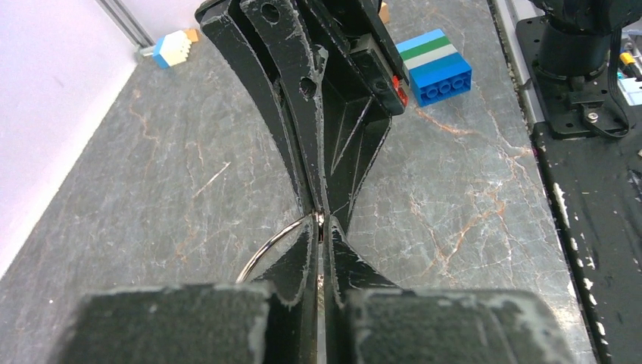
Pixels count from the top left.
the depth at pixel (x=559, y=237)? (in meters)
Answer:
0.286 m.
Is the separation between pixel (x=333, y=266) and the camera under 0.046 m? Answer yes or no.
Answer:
No.
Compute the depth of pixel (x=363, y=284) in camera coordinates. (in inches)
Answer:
3.0 in.
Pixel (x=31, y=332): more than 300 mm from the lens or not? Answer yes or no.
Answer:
Yes.
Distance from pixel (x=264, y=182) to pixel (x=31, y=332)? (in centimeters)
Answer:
33.5 cm.
